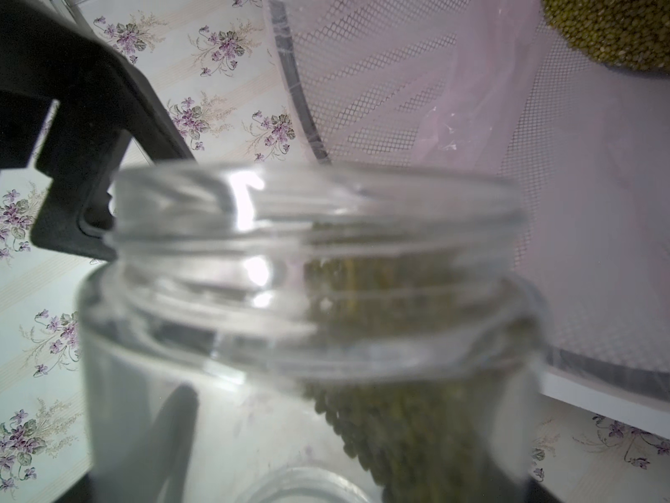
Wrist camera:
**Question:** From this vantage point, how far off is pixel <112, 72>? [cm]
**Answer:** 8.2 centimetres

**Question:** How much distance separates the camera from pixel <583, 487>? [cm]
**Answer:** 49.7 centimetres

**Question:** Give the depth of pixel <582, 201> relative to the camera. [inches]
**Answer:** 6.6 inches

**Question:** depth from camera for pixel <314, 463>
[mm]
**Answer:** 125 millimetres

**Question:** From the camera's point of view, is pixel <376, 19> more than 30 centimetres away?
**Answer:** no

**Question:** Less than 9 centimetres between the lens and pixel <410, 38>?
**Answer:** no

